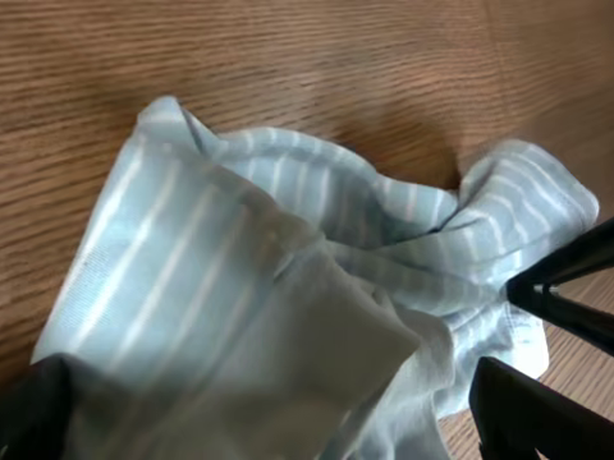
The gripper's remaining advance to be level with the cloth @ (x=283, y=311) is 1 centimeter.
